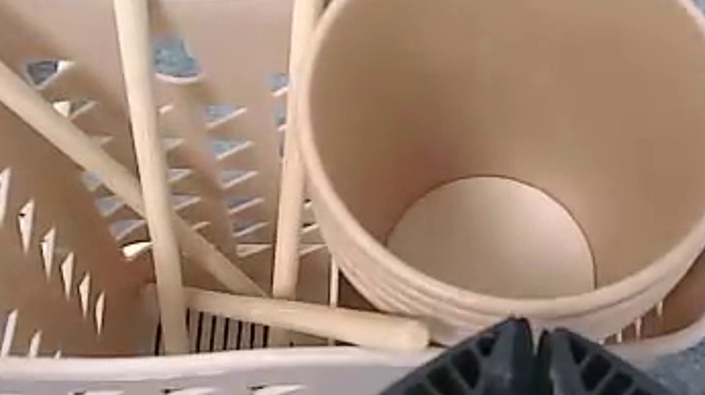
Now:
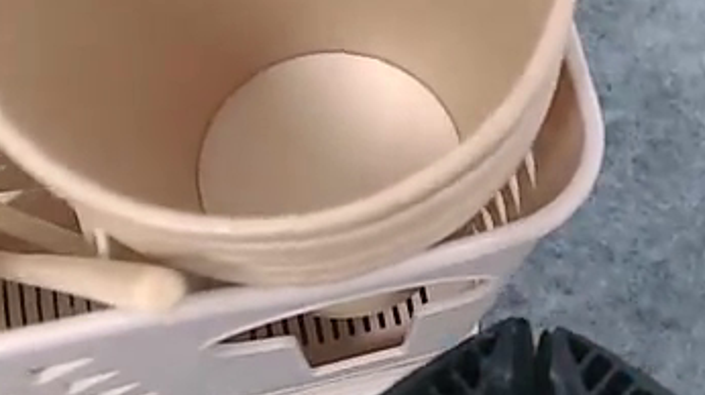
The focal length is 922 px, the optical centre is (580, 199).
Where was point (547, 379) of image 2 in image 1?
on the gripper
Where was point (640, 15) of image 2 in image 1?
out of view
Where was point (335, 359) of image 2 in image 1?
out of view
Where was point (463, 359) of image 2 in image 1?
on the gripper
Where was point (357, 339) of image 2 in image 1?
out of view
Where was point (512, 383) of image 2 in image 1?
on the gripper
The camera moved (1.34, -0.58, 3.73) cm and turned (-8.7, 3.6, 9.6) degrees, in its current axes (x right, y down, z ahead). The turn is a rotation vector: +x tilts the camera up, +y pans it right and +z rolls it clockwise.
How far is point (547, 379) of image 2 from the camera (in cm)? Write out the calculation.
In image 1: it moves with the camera, so can't triangulate
Depth ≈ 12.5 cm
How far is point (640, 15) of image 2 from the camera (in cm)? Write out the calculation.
In image 1: out of view, so can't triangulate
Depth ≈ 33.5 cm
